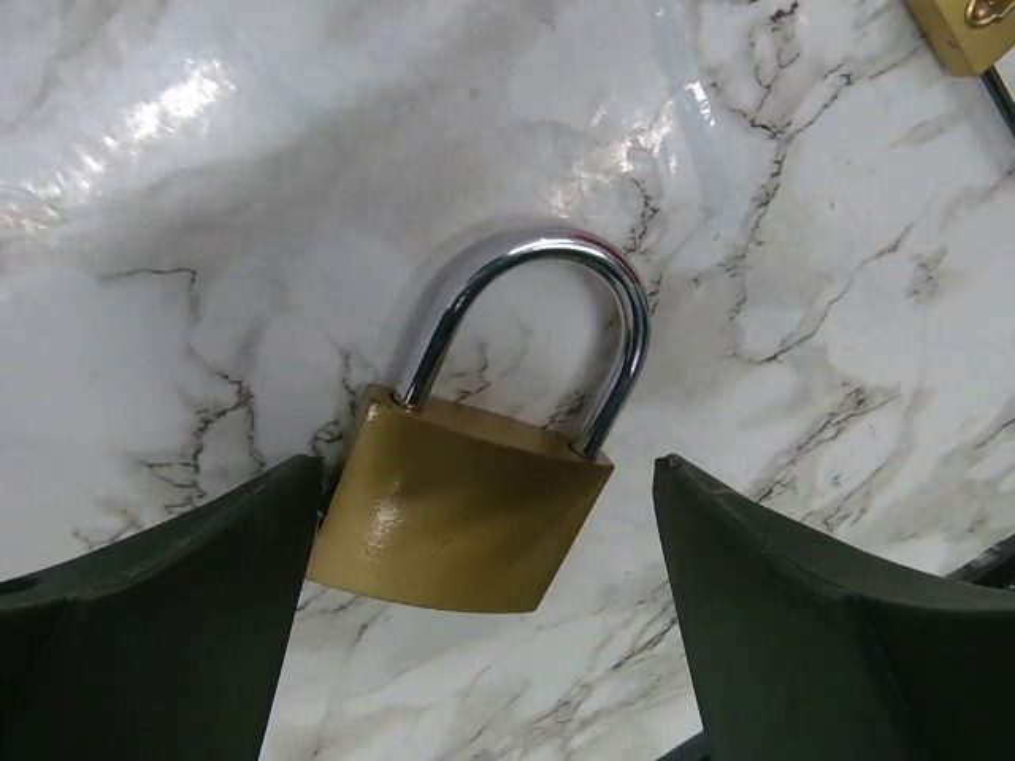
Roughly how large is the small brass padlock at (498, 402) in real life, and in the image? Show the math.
True size ≈ 9.7 cm
Edge pixels: (430, 606), (558, 228)
Size in pixels = √((558 - 430)² + (606 - 228)²) = 399 px
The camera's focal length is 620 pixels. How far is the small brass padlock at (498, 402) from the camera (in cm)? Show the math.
Distance = focal length × true size / size in pixels = 620 × 9.7 / 399 = 15.1 cm
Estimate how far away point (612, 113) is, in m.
0.135
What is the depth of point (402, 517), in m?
0.145
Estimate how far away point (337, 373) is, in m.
0.144
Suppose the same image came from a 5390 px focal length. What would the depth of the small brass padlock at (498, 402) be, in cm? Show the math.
Distance = focal length × true size / size in pixels = 5390 × 9.7 / 399 = 131.0 cm
